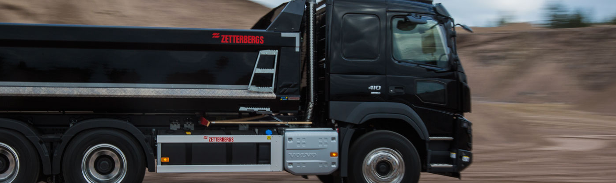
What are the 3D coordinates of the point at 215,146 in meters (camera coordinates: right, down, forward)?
(-1.22, 0.73, 8.21)

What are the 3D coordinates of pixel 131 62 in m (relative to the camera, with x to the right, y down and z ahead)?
(-2.21, -0.36, 7.68)

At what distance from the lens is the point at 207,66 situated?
7.90 meters

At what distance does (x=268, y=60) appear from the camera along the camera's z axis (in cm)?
806

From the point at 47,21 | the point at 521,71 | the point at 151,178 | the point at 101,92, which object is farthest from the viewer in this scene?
the point at 521,71

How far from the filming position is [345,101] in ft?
28.0

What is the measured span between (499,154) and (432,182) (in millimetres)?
5743

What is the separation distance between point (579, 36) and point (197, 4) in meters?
30.7

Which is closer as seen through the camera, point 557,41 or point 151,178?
point 151,178

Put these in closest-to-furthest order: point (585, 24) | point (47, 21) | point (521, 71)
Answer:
1. point (47, 21)
2. point (521, 71)
3. point (585, 24)

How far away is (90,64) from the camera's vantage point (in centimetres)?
758

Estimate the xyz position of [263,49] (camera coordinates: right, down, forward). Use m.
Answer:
(-0.57, -0.54, 8.04)

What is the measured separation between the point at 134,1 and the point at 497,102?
85.2ft

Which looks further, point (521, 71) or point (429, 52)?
point (521, 71)

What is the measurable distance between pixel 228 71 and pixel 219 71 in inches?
4.7

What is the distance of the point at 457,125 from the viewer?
9008 mm

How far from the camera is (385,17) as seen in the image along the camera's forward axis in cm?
874

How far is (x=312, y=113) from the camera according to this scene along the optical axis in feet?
28.6

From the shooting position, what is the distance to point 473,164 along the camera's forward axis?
46.9ft

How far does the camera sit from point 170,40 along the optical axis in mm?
7684

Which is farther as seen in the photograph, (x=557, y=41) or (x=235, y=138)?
(x=557, y=41)

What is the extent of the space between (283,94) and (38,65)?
308 centimetres

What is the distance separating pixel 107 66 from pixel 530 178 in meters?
8.18
